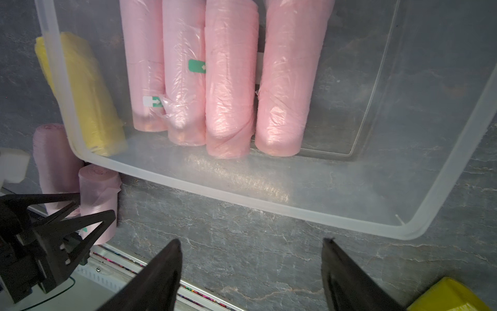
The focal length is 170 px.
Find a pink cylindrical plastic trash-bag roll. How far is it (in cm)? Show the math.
Pixel: (59, 165)
Edge pixels: (49, 124), (66, 192)
Apparent size = √((66 − 49)² + (192 − 124)²) = 70 px
Physical size ≈ 9.8 cm
Distance = focal length × physical size ÷ apparent size = 170 × 9.8 ÷ 70 = 23.8 cm
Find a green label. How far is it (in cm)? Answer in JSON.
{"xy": [195, 65], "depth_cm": 16.3}
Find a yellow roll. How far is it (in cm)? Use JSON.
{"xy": [104, 138], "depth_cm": 21.8}
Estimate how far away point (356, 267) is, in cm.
7.2
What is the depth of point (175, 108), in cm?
17.5
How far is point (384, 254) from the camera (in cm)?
23.2
